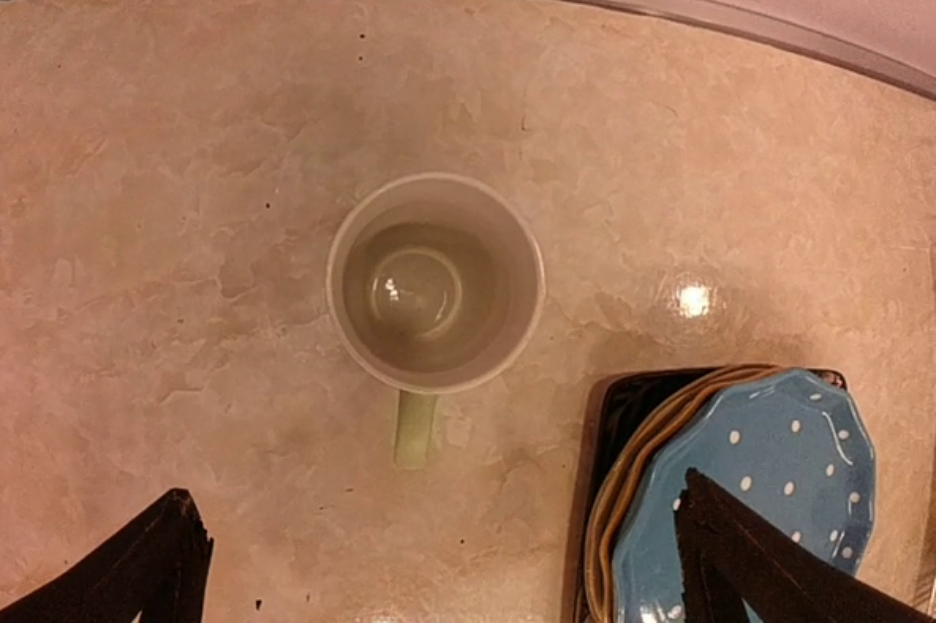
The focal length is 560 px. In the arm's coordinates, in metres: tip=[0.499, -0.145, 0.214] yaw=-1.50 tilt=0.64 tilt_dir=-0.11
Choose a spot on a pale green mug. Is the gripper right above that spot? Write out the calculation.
Pale green mug: at (435, 282)
Going straight down, the gripper lands at: (399, 428)
Error right in the picture ~ 0.027 m
Error up in the picture ~ 0.065 m
Picture right, in the arm's axes = (cos(yaw), sin(yaw)) = (cos(-1.50), sin(-1.50)) = (0.071, -0.997)
Picture up, in the arm's axes = (-sin(yaw), cos(yaw)) = (0.997, 0.071)
Move = error right * picture right + error up * picture up = 0.027 * (0.071, -0.997) + 0.065 * (0.997, 0.071) = (0.067, -0.022) m
New position = tip + move = (0.499, -0.145) + (0.067, -0.022) = (0.566, -0.167) m
Length of the move = sqrt(0.067**2 + (-0.022)**2) = 0.071 m
Lined up (within 0.02 m)? 0.071 >= 0.02, so no
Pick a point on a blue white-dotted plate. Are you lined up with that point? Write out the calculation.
Blue white-dotted plate: at (783, 440)
Going straight down, the gripper lands at: (399, 428)
Error right in the picture ~ 0.214 m
Error up in the picture ~ -0.035 m
Picture right, in the arm's axes = (cos(yaw), sin(yaw)) = (cos(-1.50), sin(-1.50)) = (0.071, -0.997)
Picture up, in the arm's axes = (-sin(yaw), cos(yaw)) = (0.997, 0.071)
Move = error right * picture right + error up * picture up = 0.214 * (0.071, -0.997) + (-0.035) * (0.997, 0.071) = (-0.020, -0.216) m
New position = tip + move = (0.499, -0.145) + (-0.020, -0.216) = (0.479, -0.361) m
Length of the move = sqrt((-0.020)**2 + (-0.216)**2) = 0.217 m
Lined up (within 0.02 m)? 0.217 >= 0.02, so no
